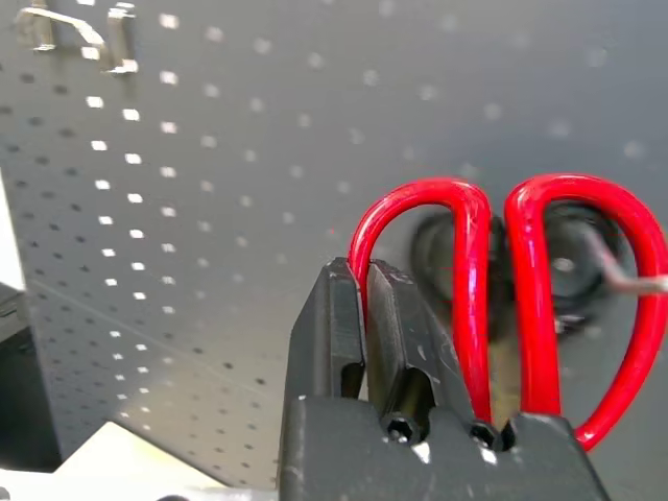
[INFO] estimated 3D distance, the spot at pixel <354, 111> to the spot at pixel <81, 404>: 381 mm
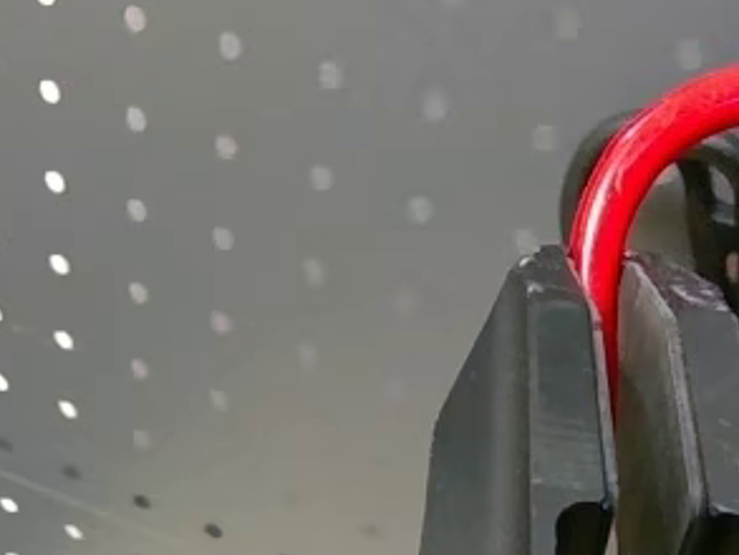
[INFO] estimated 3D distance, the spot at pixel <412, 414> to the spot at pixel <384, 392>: 9 mm
